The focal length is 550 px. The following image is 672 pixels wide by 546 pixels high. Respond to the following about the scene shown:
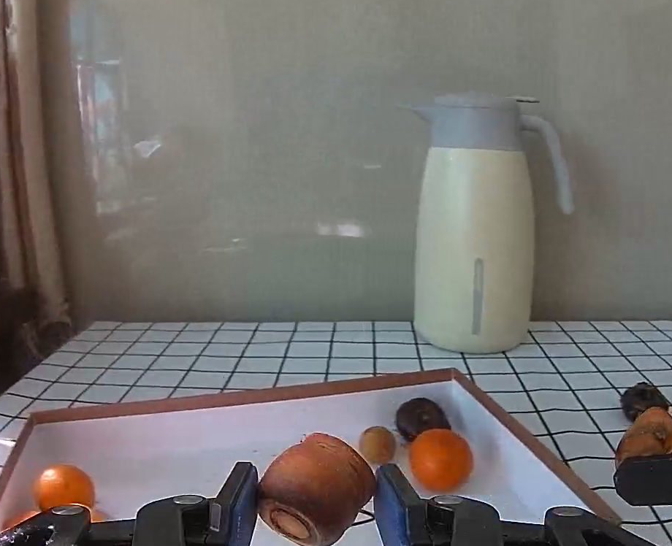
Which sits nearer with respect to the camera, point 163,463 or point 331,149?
point 163,463

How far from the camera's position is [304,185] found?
678 mm

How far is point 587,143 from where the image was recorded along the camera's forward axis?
64.0cm

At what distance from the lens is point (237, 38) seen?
64.2cm

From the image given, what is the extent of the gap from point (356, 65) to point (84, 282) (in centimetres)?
47.3

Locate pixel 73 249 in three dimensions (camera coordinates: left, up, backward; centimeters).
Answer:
(37.1, 4.2, -71.5)

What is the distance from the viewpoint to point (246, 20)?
0.637m

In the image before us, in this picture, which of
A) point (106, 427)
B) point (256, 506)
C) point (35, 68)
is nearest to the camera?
point (256, 506)

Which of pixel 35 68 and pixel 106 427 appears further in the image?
pixel 35 68

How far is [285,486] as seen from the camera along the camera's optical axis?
12.8 centimetres

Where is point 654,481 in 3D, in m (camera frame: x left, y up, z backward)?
(-0.115, -0.070, -0.160)

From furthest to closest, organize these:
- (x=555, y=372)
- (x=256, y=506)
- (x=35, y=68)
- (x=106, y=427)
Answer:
(x=35, y=68) → (x=555, y=372) → (x=106, y=427) → (x=256, y=506)

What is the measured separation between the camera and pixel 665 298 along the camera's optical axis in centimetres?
67.1

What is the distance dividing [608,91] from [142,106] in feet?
1.983

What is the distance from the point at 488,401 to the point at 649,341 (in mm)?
346

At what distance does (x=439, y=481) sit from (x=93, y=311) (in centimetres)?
58.9

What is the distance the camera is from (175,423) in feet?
1.215

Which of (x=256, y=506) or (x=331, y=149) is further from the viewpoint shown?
(x=331, y=149)

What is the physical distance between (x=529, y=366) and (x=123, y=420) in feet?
1.287

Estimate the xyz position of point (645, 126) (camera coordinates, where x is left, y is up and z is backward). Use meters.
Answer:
(-0.408, 0.207, -0.627)

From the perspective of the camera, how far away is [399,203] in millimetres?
675

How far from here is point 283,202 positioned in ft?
2.245

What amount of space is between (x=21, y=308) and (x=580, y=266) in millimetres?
729
